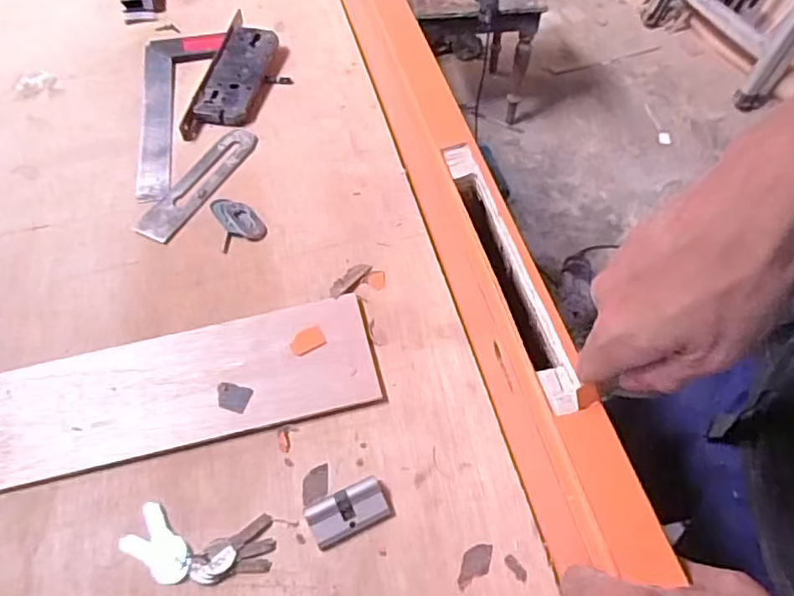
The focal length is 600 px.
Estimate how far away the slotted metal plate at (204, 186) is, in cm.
68.4
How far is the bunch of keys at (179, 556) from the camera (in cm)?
45.1
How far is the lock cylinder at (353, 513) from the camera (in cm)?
46.0
